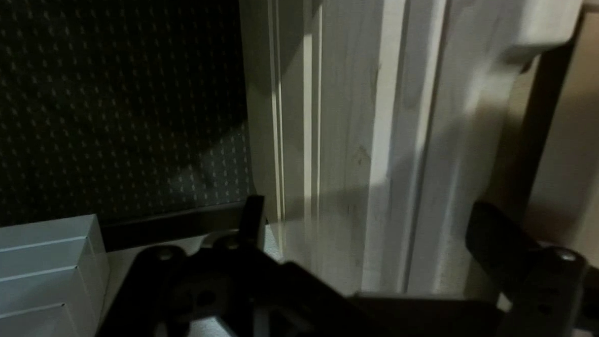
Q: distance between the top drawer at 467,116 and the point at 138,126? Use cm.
approx. 77.9 centimeters
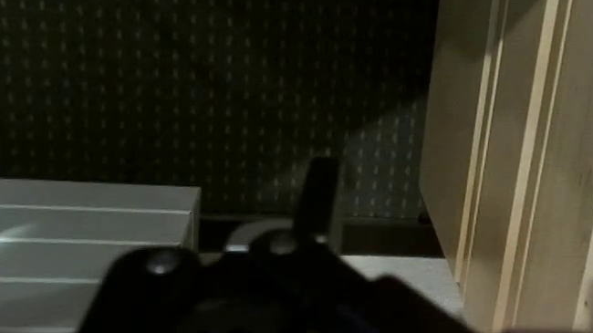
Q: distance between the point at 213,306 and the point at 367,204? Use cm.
approx. 99.3 centimeters
